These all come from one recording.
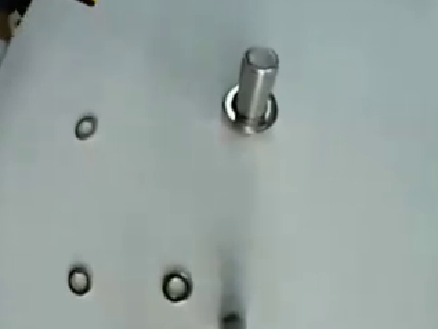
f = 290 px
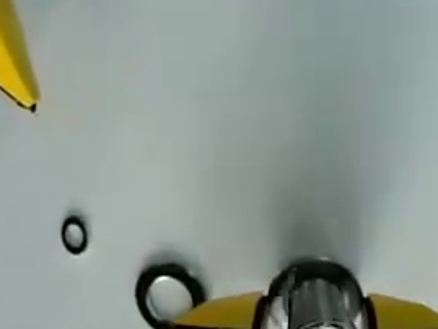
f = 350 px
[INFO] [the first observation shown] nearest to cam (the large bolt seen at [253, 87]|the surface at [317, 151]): The large bolt seen at [253, 87].
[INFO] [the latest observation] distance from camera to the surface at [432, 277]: 12.1 centimeters.
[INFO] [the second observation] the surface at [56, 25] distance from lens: 19.1 centimeters.
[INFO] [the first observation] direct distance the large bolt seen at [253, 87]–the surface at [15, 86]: 22.4 centimeters.
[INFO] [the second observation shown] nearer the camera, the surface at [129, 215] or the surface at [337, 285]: The surface at [337, 285].
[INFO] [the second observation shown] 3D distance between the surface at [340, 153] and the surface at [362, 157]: 0.9 centimeters.
